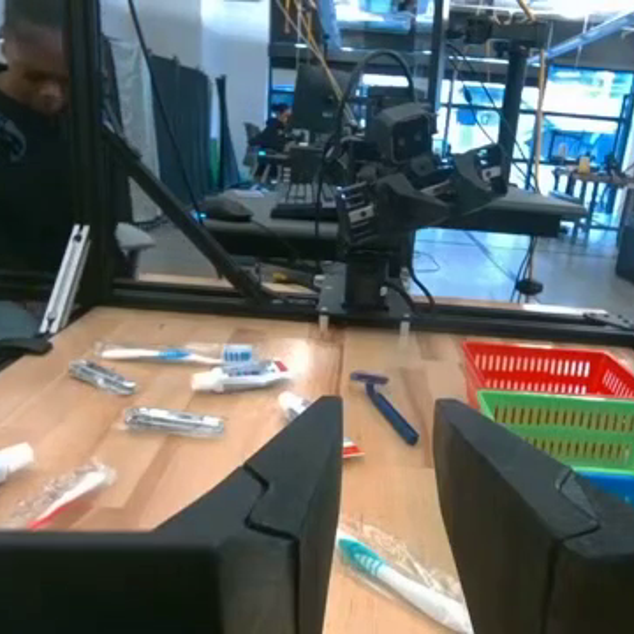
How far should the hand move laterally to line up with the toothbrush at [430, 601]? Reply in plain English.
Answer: Something like 3.5 cm to the right.
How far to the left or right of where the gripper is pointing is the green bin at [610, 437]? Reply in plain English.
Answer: Something like 20.5 cm to the right.
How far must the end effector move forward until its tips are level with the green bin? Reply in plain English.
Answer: It's 30.7 cm.
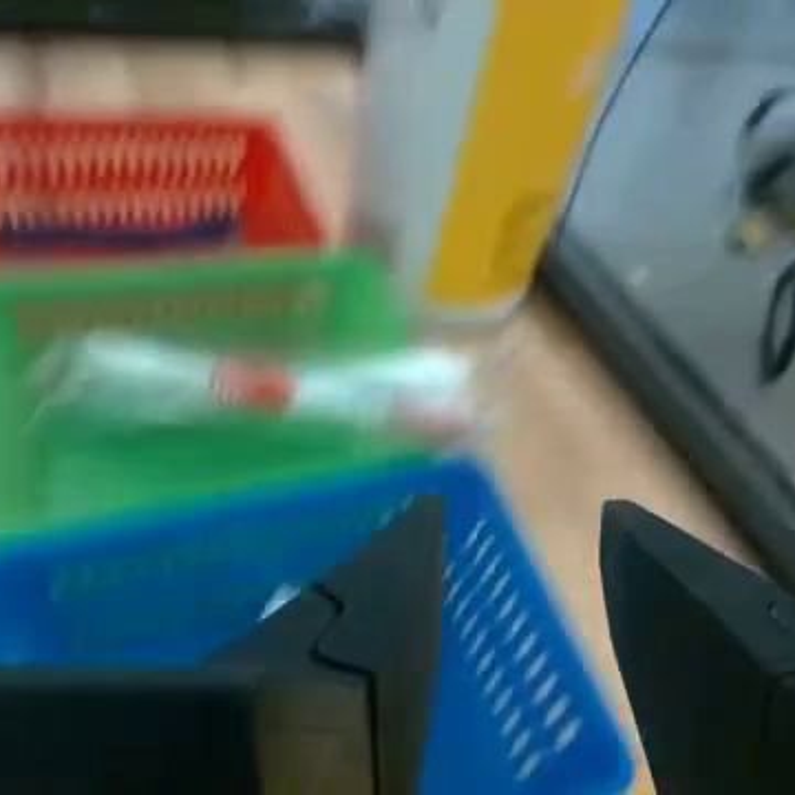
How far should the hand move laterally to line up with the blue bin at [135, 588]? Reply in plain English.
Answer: Something like 11.2 cm to the left.
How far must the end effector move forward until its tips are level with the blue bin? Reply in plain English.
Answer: It's 8.7 cm.
